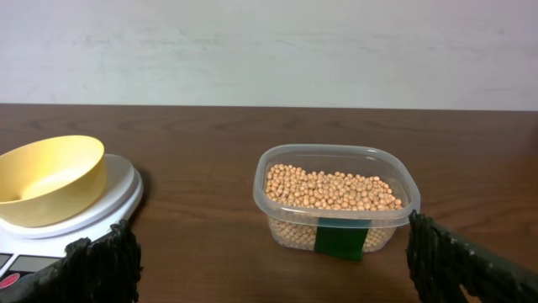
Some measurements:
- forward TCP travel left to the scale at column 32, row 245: 13.4 centimetres
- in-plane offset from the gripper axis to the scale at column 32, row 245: left 23.7 centimetres, down 12.9 centimetres
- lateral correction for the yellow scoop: left
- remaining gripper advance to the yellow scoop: 21.0 centimetres
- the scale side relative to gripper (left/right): left
